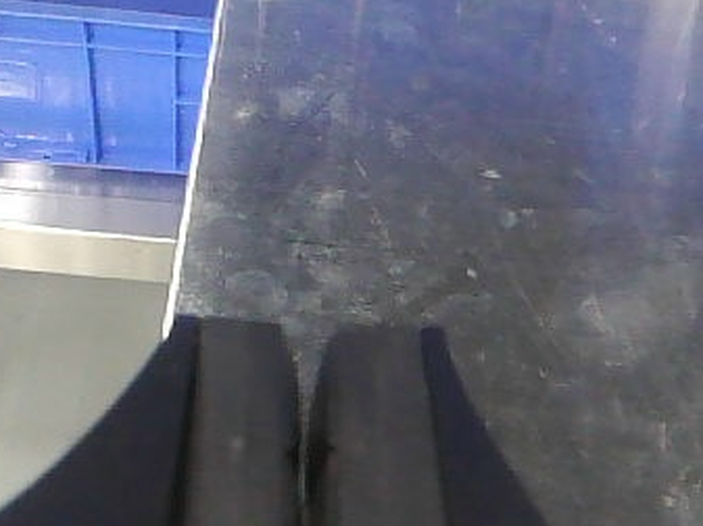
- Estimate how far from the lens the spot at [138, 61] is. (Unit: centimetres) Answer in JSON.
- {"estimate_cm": 73.3}
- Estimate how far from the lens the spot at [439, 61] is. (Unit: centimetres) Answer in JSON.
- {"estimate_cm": 35.9}
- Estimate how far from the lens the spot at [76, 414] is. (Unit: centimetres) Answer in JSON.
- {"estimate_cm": 116.2}
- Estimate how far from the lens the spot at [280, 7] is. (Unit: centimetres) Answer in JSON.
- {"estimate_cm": 36.6}
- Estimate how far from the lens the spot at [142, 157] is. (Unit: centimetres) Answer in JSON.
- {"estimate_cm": 82.7}
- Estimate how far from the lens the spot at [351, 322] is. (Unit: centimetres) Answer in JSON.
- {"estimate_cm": 28.9}
